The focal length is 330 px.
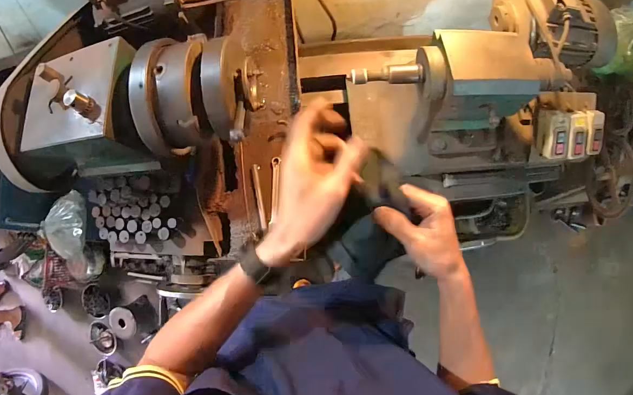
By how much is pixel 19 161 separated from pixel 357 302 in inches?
24.86

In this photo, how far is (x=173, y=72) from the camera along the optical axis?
37.9cm

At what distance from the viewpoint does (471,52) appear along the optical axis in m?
0.38

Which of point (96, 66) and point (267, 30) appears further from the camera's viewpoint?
point (267, 30)

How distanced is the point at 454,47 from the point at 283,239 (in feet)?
1.09

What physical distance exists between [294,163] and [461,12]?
1.15m

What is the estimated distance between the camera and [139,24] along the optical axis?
570 mm

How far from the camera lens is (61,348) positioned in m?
1.46

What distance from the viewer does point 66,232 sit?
86.4 cm

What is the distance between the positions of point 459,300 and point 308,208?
0.22m

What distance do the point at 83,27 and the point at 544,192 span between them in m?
1.66

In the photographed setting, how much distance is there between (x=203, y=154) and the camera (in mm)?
588

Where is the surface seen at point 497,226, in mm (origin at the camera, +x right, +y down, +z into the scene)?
(719, 124, 1169)

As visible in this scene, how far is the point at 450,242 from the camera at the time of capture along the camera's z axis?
1.090ft

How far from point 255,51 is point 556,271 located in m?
1.59

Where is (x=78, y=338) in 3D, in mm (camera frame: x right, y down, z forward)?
(-1353, 891, 1466)

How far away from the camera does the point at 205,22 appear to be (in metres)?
0.60

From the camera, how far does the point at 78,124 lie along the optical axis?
1.245 feet

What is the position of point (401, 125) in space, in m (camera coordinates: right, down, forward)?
(0.175, -0.142, 0.648)
